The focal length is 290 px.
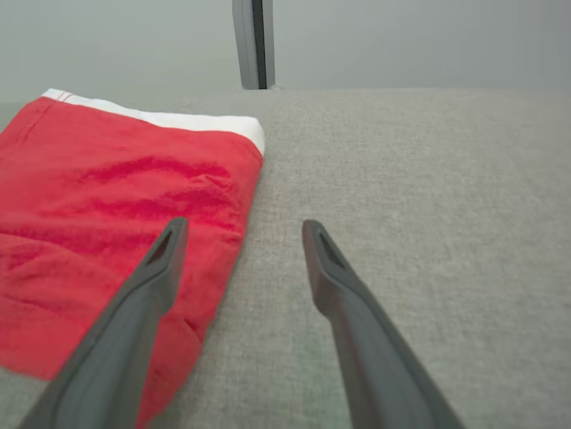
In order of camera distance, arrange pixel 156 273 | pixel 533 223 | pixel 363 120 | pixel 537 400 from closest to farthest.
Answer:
1. pixel 156 273
2. pixel 537 400
3. pixel 533 223
4. pixel 363 120

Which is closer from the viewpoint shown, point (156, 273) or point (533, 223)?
point (156, 273)

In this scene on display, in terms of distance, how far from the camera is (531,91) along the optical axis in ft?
0.96

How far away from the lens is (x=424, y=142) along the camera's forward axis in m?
0.22

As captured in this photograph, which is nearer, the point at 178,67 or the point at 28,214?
the point at 28,214

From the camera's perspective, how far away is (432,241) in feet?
0.51

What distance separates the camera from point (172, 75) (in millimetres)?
585

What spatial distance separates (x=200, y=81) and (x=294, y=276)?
0.58 m

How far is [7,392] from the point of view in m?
0.10

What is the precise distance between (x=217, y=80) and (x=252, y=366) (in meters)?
0.60

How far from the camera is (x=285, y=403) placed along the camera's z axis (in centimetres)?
10.7

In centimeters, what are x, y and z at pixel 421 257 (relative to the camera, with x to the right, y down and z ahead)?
(6.5, 2.1, 15.0)

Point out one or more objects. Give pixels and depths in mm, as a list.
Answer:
- garment (78,196): 131 mm

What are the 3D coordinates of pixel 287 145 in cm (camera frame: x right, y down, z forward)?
(0.1, -5.2, 22.0)

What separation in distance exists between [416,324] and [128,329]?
0.367 ft

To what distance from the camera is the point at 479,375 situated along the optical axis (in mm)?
115

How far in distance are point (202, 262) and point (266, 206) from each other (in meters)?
0.06

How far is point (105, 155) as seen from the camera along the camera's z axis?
14.9cm
